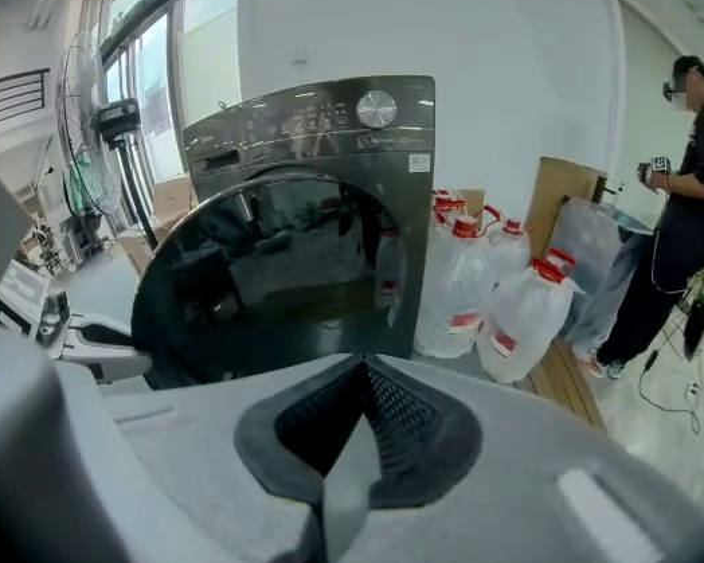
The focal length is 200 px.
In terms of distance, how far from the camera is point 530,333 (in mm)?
521

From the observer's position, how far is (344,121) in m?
0.285

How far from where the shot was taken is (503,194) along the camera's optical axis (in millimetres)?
914

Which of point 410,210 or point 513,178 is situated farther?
point 513,178

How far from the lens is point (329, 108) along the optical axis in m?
0.274

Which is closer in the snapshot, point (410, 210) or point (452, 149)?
point (410, 210)

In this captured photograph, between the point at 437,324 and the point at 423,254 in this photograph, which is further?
the point at 437,324

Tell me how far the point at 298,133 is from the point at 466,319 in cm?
66.3

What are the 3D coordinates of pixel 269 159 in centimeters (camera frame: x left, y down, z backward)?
(16.8, -23.6, -34.5)

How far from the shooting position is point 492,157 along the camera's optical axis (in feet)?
2.655

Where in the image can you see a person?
(687,212)

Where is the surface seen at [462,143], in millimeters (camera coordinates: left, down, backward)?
(-564, -701, -803)

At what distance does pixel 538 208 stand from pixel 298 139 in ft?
4.529

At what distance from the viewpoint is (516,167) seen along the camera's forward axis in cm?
80.3

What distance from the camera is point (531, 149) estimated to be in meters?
0.719

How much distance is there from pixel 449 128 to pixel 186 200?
165.1 cm

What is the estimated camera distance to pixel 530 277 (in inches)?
20.24

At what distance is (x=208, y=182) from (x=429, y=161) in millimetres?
507
